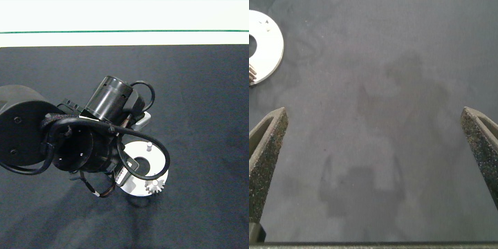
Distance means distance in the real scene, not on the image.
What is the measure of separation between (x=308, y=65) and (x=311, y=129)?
11.1cm

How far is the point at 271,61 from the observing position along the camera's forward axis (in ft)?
1.187

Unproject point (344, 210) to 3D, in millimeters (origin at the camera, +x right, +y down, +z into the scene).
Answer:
(-45, 132, 342)

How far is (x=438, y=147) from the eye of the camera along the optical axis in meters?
0.366

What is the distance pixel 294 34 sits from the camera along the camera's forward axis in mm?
380

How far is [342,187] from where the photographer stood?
1.137 ft

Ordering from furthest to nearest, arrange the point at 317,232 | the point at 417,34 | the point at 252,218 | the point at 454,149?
the point at 417,34 > the point at 454,149 > the point at 317,232 > the point at 252,218

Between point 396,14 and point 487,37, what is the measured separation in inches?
6.38

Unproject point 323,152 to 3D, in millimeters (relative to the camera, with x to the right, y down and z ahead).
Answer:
(-81, 45, 353)

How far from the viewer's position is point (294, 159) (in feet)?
1.141

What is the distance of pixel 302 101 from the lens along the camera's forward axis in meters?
0.363

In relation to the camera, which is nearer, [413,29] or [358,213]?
[358,213]

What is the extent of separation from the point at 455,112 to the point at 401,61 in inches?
4.77

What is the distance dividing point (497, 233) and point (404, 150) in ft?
0.602

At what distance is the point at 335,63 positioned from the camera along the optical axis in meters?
0.376

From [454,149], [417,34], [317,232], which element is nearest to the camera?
[317,232]

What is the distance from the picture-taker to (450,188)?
35.8cm

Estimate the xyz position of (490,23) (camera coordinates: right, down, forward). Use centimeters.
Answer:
(20.0, -17.4, 40.5)

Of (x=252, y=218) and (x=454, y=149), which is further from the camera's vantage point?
(x=454, y=149)

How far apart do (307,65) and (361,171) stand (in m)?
0.198

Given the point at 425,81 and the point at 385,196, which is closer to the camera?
the point at 385,196

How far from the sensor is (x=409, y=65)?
1.259 feet

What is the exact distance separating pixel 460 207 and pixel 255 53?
415 millimetres
